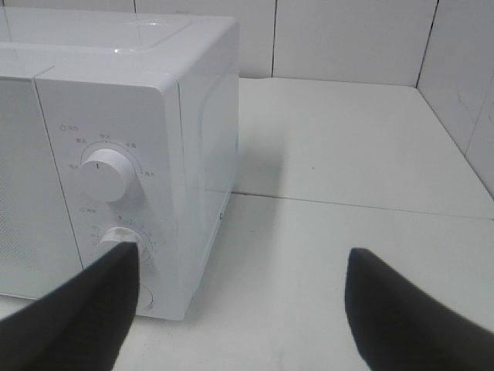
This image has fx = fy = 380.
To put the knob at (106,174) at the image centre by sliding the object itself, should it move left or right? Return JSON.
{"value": "right"}
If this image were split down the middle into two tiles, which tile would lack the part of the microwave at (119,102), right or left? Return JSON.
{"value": "right"}
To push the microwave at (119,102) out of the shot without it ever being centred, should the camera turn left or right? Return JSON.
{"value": "right"}
